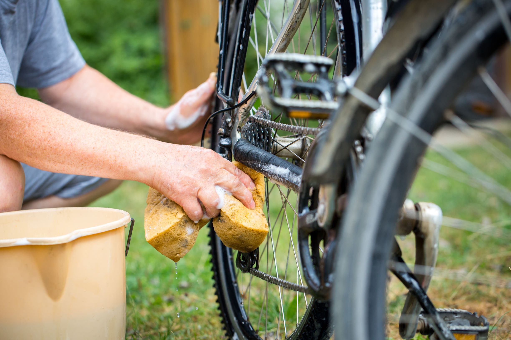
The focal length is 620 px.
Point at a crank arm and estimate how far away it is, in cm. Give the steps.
Pixel: (424, 255)
Edge pixels: (410, 338), (425, 203)
Size in pixels = sqrt((425 - 410)^2 + (338 - 203)^2) = 136 px
Real size: about 15.8 cm
Depth = focal length * real size / size in pixels = 620 * 15.8 / 136 = 72.0 cm
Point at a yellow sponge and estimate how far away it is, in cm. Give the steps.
Pixel: (243, 218)
Edge pixels: (237, 249), (252, 170)
Size in pixels = sqrt((252 - 237)^2 + (249 - 170)^2) = 80 px
Real size: about 11.6 cm
Depth = focal length * real size / size in pixels = 620 * 11.6 / 80 = 89.9 cm
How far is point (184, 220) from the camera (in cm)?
89.0
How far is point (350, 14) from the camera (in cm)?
76.9
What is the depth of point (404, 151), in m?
0.589
